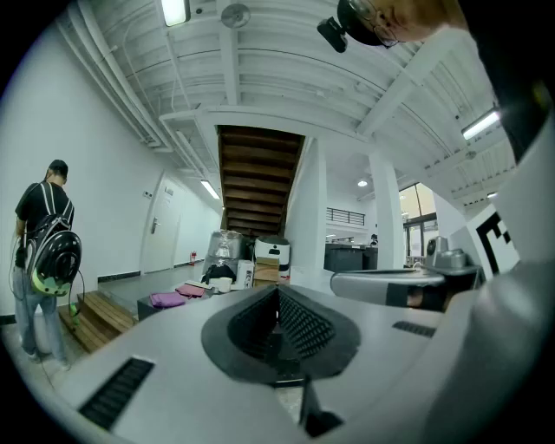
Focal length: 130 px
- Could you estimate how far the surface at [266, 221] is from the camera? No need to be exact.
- 2.9 meters.
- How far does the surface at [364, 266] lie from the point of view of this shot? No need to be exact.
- 1.6 meters.
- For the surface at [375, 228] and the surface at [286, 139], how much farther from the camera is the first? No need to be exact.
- 3.9 meters.
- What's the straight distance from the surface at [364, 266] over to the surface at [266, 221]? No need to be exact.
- 2.0 meters.
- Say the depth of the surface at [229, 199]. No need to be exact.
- 2.6 meters.
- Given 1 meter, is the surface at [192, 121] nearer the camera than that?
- Nope.
